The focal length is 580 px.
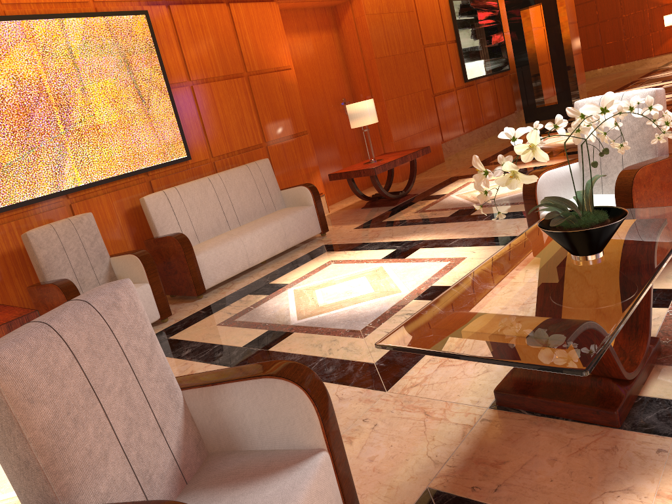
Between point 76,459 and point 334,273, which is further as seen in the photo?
point 334,273

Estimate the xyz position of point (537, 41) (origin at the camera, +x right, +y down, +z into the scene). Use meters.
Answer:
(4.58, -4.27, 13.24)

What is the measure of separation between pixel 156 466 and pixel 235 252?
3694 mm

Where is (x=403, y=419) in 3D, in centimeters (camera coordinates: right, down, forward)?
(28, 79, 241)

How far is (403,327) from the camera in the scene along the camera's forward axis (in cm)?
208

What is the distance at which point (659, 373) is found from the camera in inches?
90.1

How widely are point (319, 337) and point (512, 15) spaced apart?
10065mm

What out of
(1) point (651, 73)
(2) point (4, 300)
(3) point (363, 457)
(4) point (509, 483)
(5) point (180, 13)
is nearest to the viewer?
(4) point (509, 483)

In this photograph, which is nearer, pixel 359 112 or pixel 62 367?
pixel 62 367

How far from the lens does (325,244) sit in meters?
5.84

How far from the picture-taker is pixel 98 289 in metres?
1.68

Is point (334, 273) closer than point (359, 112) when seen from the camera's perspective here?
Yes

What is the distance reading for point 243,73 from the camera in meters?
6.49

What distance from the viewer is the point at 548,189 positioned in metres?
3.66

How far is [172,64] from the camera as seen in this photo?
18.9 ft

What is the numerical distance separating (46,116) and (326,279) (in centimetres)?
264

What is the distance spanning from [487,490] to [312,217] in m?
4.32

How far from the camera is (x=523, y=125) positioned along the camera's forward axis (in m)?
11.8

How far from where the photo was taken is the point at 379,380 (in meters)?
2.79

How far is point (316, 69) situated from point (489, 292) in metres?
6.30

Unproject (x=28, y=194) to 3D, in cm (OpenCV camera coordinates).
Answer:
(-244, -27, 461)

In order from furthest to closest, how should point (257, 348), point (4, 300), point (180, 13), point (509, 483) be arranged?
point (180, 13), point (4, 300), point (257, 348), point (509, 483)

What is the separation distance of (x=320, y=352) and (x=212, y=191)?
2818mm
